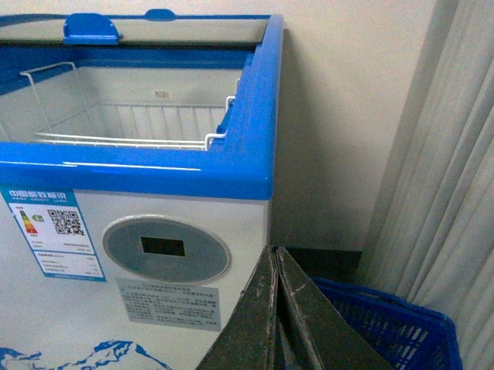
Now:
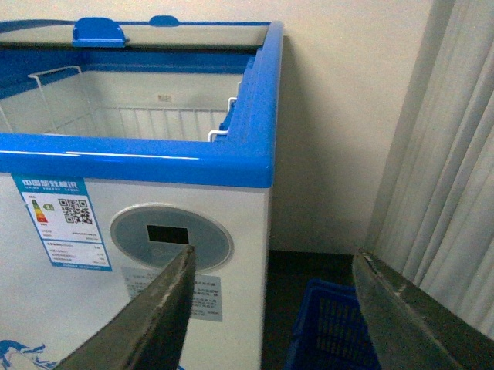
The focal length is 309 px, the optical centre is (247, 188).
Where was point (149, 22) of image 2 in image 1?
[144, 16]
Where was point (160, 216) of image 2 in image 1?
[155, 227]
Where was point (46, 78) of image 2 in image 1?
[39, 75]
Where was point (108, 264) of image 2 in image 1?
[102, 275]
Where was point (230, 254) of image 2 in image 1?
[228, 266]
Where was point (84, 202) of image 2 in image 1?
[74, 213]
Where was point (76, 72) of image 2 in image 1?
[71, 69]
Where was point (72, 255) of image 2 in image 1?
[64, 266]
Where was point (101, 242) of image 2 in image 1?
[94, 253]
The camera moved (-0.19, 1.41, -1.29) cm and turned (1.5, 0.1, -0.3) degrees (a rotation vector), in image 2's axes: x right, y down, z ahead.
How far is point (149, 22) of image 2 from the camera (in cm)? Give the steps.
Match in image 1: (144, 16)
Lens distortion: small
With the camera's turn undone = (144, 16) rotated by (-1.5, -0.1, 0.3) degrees = (146, 26)
Shift in y = 26 - 22 = 4 px, too small to triangulate
Estimated depth ≈ 62.7 cm
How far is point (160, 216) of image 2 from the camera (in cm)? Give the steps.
Match in image 1: (155, 227)
Lens distortion: small
With the camera's turn undone = (155, 227) rotated by (-1.5, -0.1, 0.3) degrees = (154, 235)
Shift in y = 235 - 216 = 19 px
Pixels from centre = 235 - 188 = 47 px
Depth = (focal length * move down - pixels from centre * move ahead) / shift = (309 * 1.41 - 47 * (-1.29)) / 19 = (435.69 - (-60.63)) / 19 = 496.32 / 19 = 26.1 cm
